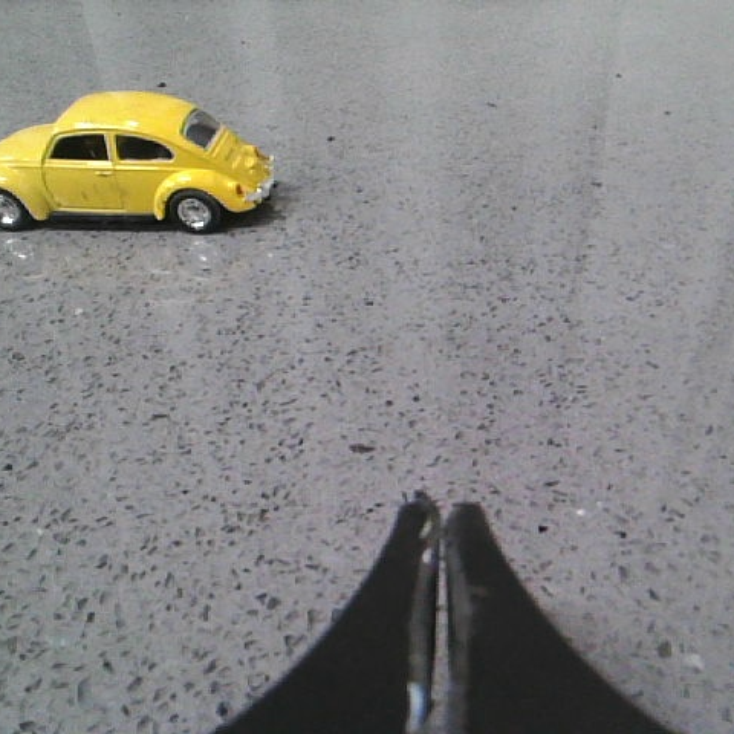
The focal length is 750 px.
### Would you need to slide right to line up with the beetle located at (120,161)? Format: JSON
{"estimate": false}

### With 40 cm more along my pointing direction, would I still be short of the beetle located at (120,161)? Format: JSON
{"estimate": false}

